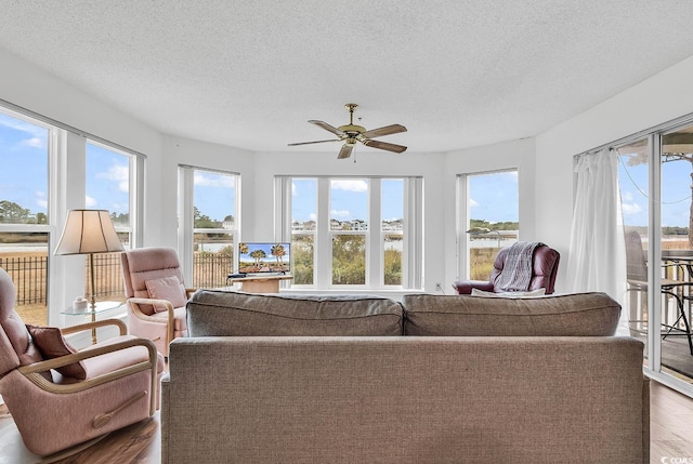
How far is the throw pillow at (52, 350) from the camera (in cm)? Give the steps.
Endpoints: (36, 325), (80, 380)
Actual span ≈ 34.3 cm
Span in the image = √((80 - 36)² + (380 - 325)²) = 70 px
Focal length ≈ 360 px
Depth = focal length · actual span / span in the image = 360 · 34.3 / 70 = 176.4 cm
